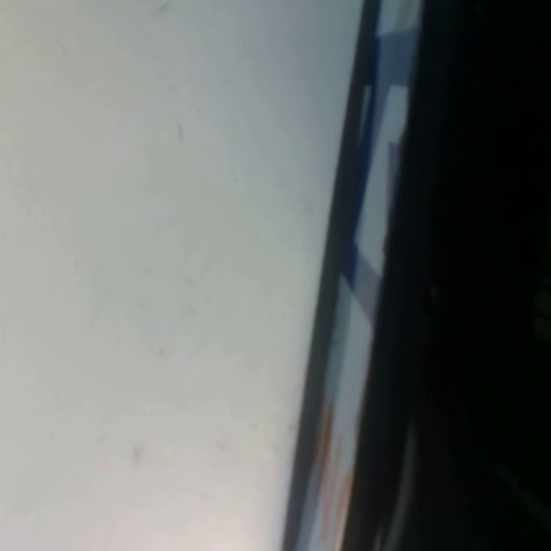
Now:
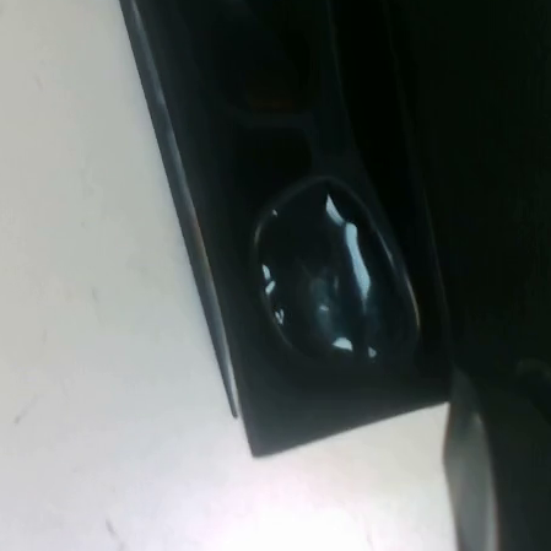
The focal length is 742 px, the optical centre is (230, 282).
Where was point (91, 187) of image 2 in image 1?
[211, 289]
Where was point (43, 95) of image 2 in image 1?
[192, 129]
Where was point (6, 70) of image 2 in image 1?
[151, 73]
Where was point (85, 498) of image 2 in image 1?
out of view
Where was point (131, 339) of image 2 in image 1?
[184, 523]
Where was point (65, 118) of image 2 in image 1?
[212, 175]
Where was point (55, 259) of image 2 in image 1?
[118, 372]
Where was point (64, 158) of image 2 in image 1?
[187, 234]
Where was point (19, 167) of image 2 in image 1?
[115, 223]
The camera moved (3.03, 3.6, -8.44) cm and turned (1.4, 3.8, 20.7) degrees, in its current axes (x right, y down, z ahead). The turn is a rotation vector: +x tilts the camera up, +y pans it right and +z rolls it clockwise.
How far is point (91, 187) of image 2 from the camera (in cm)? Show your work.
In image 1: (211, 289)
Lens distortion: small
Without the rotation = (211, 289) rotated by (-1.4, -3.8, -20.7) degrees = (170, 322)
Disparity in y = 322 - 187 = 135 px
Pixels from centre = 322 - 282 = 40 px
Depth = (focal length · move down - pixels from centre · move ahead) / disparity = (742 · 3.6 - 40 · (-8.44)) / 135 = (2671.2 - (-337.6)) / 135 = 3008.8 / 135 = 22.3 cm
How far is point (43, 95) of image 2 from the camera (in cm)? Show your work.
In image 1: (192, 129)
Lens distortion: small
Without the rotation = (192, 129) rotated by (-1.4, -3.8, -20.7) degrees = (95, 178)
Disparity in y = 178 - 95 = 83 px
Pixels from centre = 178 - 282 = -104 px
Depth = (focal length · move down - pixels from centre · move ahead) / disparity = (742 · 3.6 - (-104) · (-8.44)) / 83 = (2671.2 - 877.76) / 83 = 1793.44 / 83 = 21.6 cm
